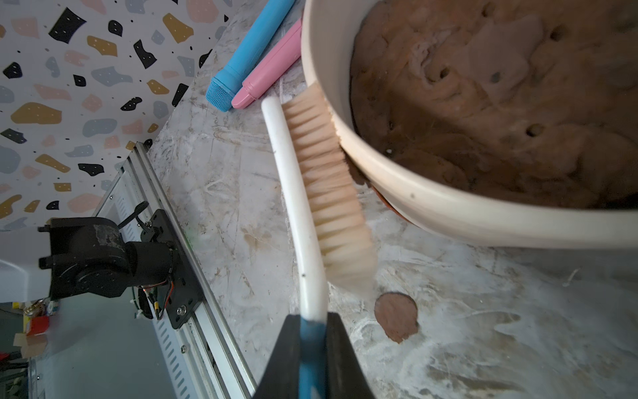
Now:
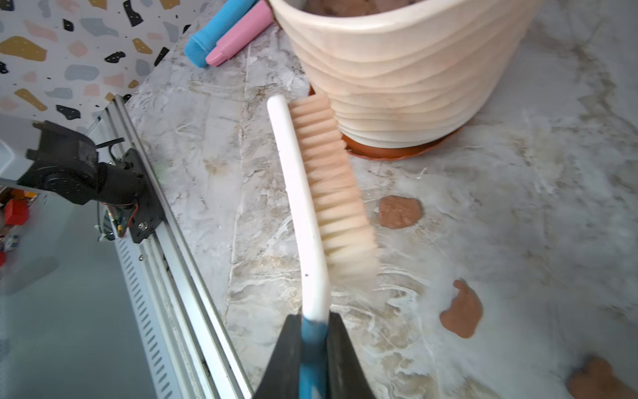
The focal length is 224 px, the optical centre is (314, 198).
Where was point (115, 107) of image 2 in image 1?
[137, 157]
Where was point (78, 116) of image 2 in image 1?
[101, 170]
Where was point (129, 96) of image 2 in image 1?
[150, 142]
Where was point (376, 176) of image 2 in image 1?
[489, 274]
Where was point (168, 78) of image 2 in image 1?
[190, 123]
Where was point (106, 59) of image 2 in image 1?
[122, 108]
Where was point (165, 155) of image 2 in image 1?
[196, 218]
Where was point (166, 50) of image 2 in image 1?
[184, 87]
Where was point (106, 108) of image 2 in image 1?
[128, 157]
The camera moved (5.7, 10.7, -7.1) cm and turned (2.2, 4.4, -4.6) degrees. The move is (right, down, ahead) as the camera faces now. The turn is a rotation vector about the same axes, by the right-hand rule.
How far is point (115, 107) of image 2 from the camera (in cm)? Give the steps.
Same point in image 1: (137, 157)
Lens distortion: small, but non-square pixels can throw off triangulation
Depth by eye ~ 55.7 cm
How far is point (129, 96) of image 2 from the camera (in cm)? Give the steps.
Same point in image 1: (150, 142)
Lens distortion: small, but non-square pixels can throw off triangulation
Depth by eye ~ 59.1 cm
